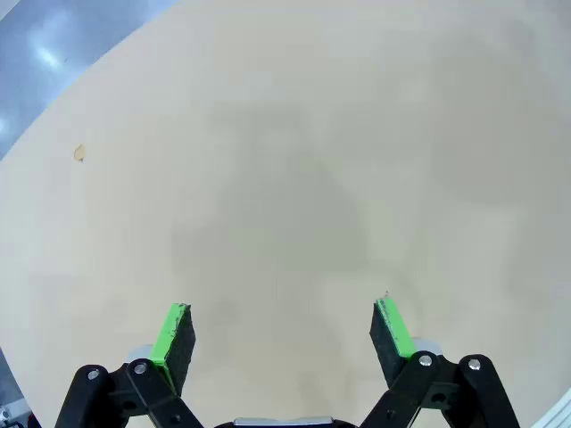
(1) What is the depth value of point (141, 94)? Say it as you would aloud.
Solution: Twenty-nine centimetres.
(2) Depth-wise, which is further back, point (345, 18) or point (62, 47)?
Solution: Point (62, 47).
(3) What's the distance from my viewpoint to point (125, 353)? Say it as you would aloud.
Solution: Twenty-six centimetres.
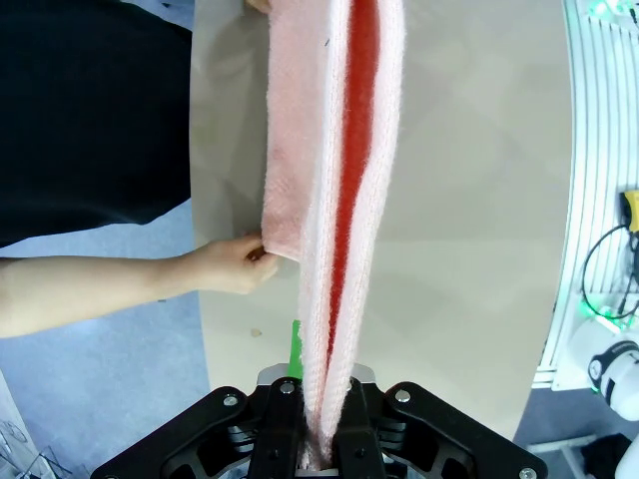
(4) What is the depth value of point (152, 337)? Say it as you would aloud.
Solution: One hundred seventy-one centimetres.
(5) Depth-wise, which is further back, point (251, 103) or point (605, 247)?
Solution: Point (605, 247).
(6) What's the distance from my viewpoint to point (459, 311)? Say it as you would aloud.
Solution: Fifty-three centimetres.
